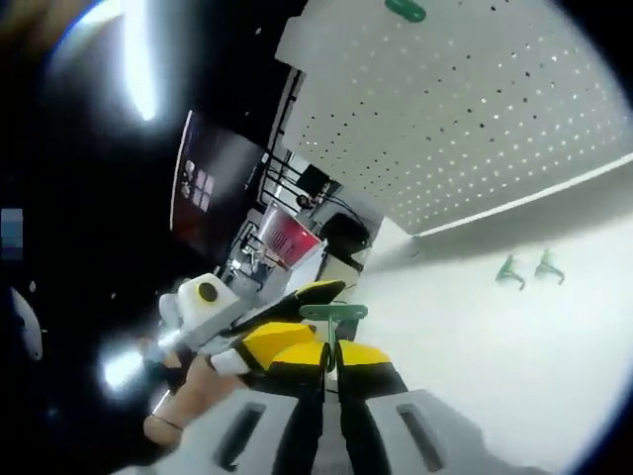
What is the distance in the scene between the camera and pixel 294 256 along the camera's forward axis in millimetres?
902

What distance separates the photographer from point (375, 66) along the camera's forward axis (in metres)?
0.183

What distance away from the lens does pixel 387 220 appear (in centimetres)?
68.1

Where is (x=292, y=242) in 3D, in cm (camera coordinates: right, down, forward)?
(-14.6, -0.1, 82.8)

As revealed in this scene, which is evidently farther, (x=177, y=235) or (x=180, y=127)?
(x=180, y=127)

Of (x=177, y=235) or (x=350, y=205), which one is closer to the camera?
(x=177, y=235)

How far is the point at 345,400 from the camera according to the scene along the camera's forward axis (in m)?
0.055

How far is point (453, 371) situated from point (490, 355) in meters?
0.057

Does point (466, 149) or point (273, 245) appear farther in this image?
point (273, 245)

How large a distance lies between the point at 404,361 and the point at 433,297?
12.3 cm

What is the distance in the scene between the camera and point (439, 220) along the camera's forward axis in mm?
378

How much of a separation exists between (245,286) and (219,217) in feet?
17.317

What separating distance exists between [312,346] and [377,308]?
398mm

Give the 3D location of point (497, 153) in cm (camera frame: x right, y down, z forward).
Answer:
(22.8, -12.1, 19.6)

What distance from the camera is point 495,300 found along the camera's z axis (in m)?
0.210

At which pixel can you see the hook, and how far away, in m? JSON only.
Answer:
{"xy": [334, 313], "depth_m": 0.139}

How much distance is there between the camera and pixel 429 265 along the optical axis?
0.381 metres

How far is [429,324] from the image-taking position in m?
0.300
